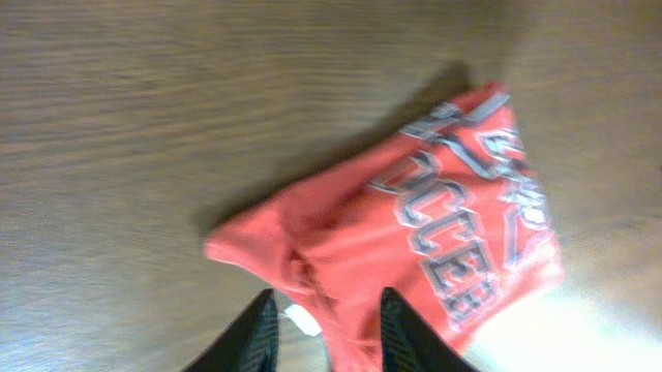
Compute the distance between the fingertips and the red fabric at (456, 246). Give it in cm. -> About 18 cm
Before approaching the small white tag at (295, 311), how far must I move horizontally and vertically to be lined up, in cm? -> Left by 3 cm and down by 13 cm
The small white tag at (295, 311): how far in front of the fingers, along the direction the hand points, in cm? -> About 12 cm
